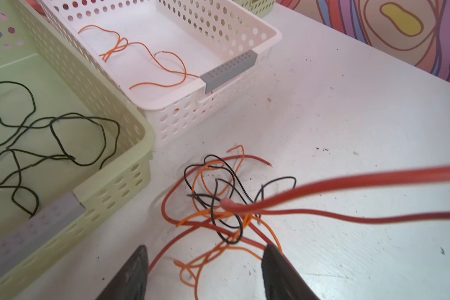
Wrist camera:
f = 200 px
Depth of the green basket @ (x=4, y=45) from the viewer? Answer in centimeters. Somewhere near 26.3 centimetres.
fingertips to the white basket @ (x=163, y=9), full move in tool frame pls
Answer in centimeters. 7.7 centimetres left, 13.5 centimetres up and 40.0 centimetres forward in the gripper frame.
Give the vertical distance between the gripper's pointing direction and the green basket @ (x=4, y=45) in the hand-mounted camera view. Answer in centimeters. The green basket @ (x=4, y=45) is 8.0 centimetres up.
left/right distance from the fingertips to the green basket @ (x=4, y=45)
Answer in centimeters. Roughly 26.5 centimetres left for the green basket @ (x=4, y=45).
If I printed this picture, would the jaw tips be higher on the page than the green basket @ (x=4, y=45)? No.
